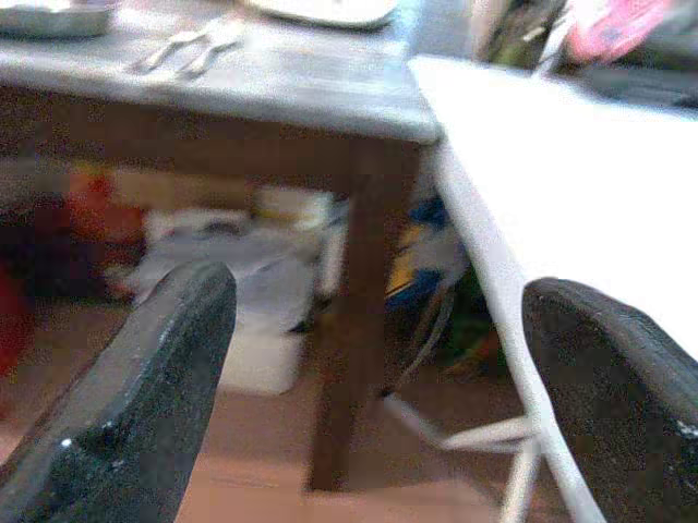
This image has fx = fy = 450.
The estimated distance from the surface at (253,488) to the surface at (412,82) is 746 mm.
The depth of the surface at (412,82) is 484 mm.
The distance separating the surface at (575,87) and the surface at (585,422) is roughly 656 mm.
